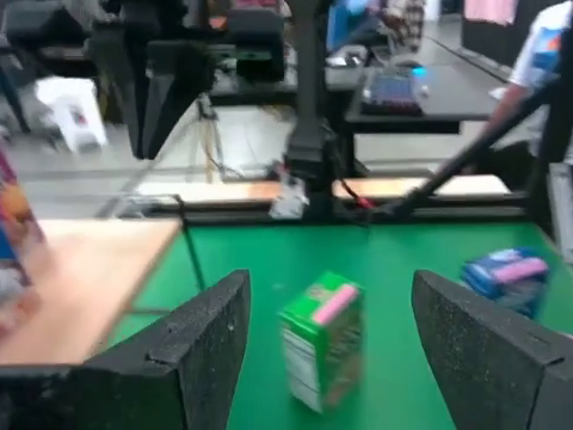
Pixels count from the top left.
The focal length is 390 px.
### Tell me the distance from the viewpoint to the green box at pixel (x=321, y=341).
roughly 324 mm

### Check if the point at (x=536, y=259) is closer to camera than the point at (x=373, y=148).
yes

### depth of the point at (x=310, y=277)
roughly 559 mm

